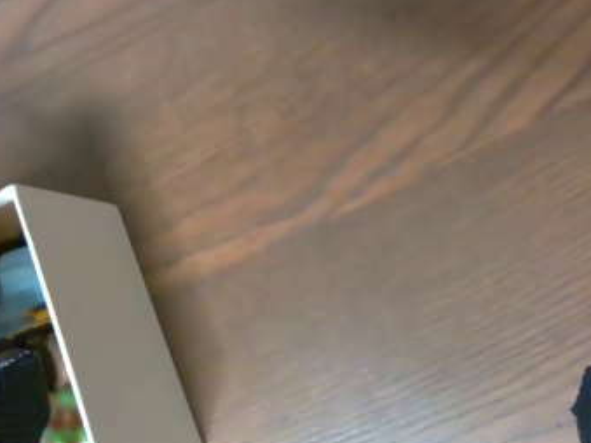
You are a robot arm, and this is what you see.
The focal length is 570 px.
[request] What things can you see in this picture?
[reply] A pale box with some colourful items inside, a brown wood-grain surface, and dark gripper tips at the edges.
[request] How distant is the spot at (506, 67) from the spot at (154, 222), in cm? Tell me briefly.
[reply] approx 26.3 cm
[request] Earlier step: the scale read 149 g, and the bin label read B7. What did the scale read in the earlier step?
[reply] 149 g
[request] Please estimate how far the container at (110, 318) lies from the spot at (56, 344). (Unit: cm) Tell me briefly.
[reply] ~5.0 cm
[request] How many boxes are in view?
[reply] There is one box, partly in view.
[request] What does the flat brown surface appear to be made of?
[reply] It appears to be made of wood, or something with a wood-grain finish.
